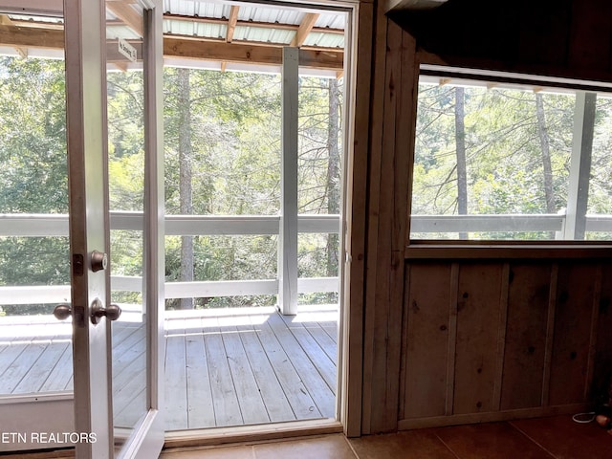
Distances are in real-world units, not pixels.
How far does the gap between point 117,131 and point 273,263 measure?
22.0 feet

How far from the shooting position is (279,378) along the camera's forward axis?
108 inches

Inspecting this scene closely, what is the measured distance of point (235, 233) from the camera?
409 cm

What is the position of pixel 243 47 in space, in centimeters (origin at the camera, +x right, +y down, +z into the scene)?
(-58, -170, 377)

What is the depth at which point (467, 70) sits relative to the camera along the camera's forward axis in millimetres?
2014

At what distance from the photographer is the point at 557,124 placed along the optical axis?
2.29 meters

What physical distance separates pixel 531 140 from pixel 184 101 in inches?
248

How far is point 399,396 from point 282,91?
2.80 metres

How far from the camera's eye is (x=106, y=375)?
121 cm

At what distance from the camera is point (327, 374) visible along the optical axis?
2822 millimetres

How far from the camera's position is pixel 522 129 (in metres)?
2.22

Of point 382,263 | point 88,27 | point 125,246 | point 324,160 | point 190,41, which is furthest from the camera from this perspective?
point 324,160

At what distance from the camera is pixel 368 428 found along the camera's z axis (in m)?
2.08

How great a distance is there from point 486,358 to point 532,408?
1.44 ft

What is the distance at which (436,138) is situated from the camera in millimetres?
2104

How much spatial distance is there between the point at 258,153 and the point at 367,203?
5.71m

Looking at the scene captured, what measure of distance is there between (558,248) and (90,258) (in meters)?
2.24

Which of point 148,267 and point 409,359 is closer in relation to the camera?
point 148,267

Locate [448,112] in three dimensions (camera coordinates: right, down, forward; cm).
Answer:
(76, -63, 217)

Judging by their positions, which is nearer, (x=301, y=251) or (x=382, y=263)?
(x=382, y=263)

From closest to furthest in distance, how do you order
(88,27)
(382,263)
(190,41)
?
(88,27) < (382,263) < (190,41)

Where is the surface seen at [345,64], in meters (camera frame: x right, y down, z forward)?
(0.19, -0.80, 1.95)
